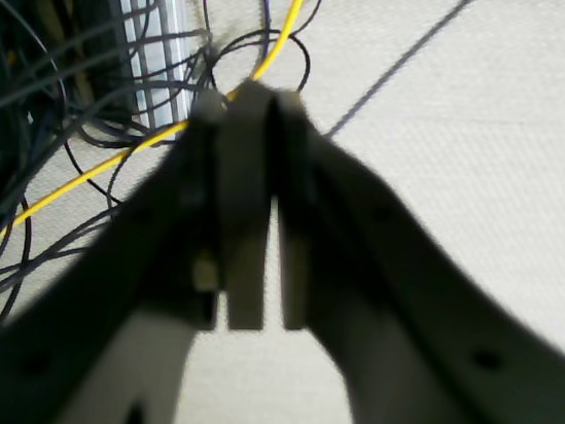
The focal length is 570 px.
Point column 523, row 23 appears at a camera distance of 673 mm.
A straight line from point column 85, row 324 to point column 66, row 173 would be 733 mm long.
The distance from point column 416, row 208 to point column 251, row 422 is 677 mm.
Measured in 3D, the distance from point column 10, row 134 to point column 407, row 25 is 482 mm.
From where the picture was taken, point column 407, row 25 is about 676 mm away.
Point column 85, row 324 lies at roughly 66 mm from the camera.
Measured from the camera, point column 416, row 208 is 863 mm away.
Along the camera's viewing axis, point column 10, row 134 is 619 mm out.
